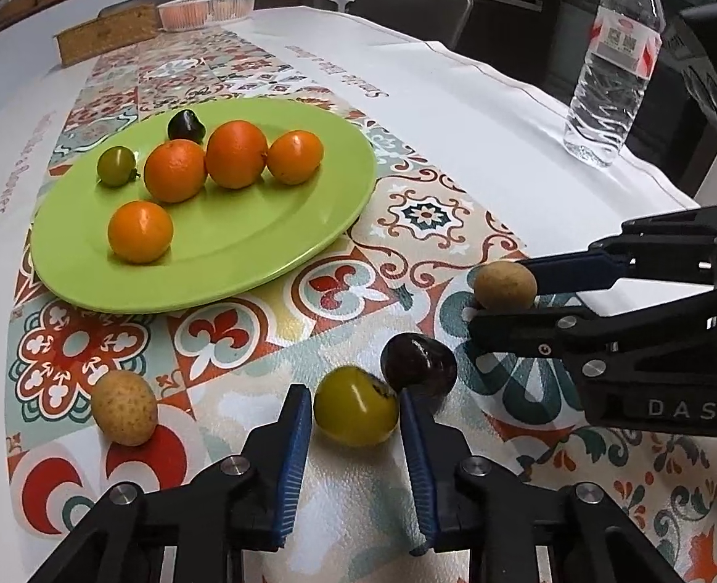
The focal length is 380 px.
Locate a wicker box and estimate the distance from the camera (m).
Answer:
(106, 35), 0.582 m

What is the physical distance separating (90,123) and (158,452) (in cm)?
38.1

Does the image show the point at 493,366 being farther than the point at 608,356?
Yes

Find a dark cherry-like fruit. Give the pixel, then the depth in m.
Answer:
[416,368], 0.120 m

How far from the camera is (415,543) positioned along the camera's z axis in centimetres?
10.4

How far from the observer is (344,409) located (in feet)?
0.360

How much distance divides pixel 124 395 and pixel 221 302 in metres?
0.066

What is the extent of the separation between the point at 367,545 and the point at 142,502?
0.244ft

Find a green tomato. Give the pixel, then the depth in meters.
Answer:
[116, 165], 0.201 meters

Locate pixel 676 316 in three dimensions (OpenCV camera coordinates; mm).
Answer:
(91, 6, 80)

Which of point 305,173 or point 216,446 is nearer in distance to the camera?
point 216,446

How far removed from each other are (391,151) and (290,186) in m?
0.091

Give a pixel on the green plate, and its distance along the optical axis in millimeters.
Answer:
(248, 245), 171 millimeters

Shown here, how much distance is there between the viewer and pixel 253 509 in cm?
6.8

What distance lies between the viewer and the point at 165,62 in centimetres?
45.3

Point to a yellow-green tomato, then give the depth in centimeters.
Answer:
(356, 405), 11.0 centimeters

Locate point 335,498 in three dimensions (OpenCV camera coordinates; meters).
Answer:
(-0.008, 0.069, 0.113)

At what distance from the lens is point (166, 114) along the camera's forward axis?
257 mm

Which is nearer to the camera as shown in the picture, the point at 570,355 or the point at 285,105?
the point at 570,355

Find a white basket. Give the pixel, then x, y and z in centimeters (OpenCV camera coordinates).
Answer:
(209, 7), at (-33.8, -65.3, 63.8)

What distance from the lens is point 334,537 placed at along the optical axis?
0.104 m

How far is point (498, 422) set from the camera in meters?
0.134

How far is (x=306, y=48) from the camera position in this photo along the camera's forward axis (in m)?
0.482
